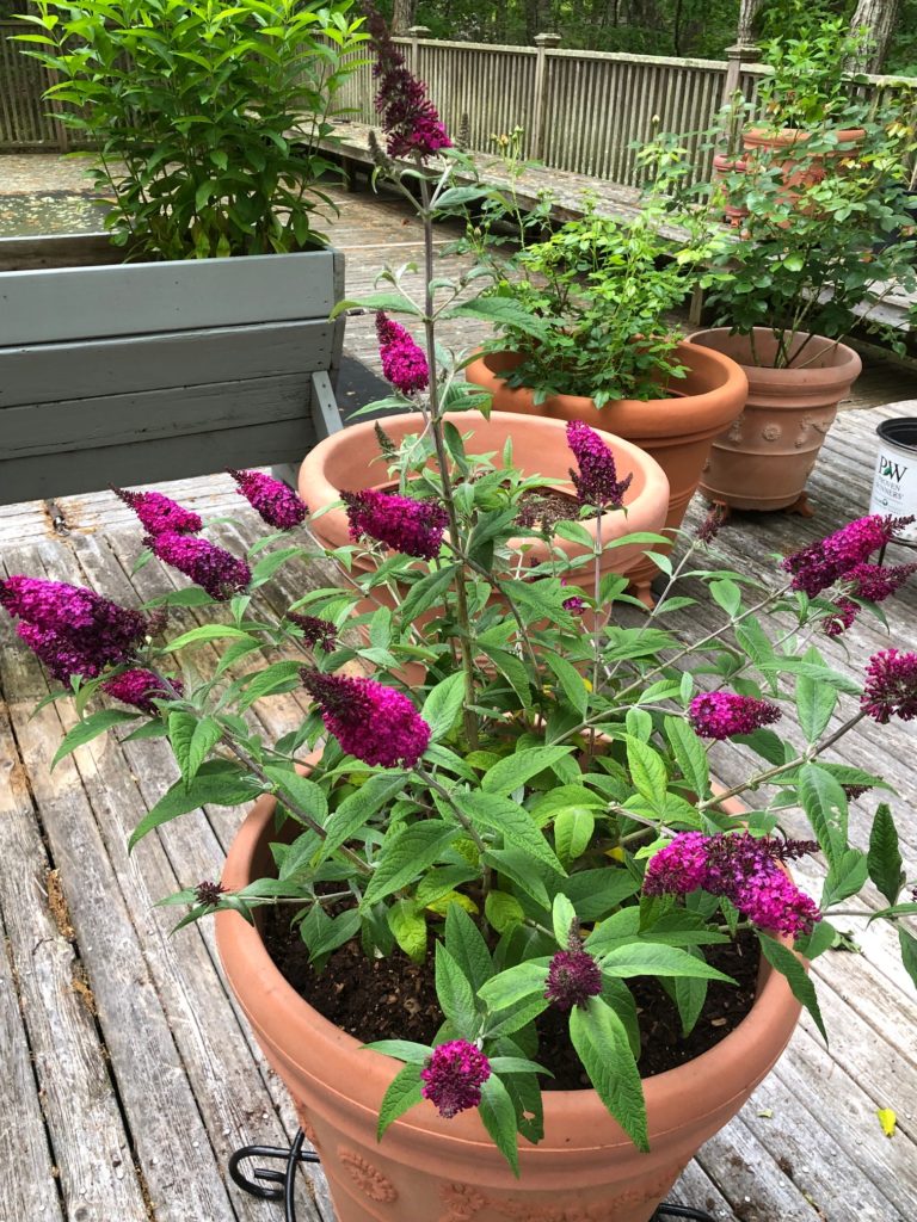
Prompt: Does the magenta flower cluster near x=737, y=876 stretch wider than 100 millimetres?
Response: no

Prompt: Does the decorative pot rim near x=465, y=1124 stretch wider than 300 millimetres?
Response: yes

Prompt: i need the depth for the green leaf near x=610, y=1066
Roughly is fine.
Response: about 886 millimetres

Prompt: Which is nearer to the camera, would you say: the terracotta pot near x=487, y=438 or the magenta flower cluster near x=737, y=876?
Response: the magenta flower cluster

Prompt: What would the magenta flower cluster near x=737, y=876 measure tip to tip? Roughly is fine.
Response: about 105 millimetres

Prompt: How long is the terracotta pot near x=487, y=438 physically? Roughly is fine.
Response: about 505 millimetres

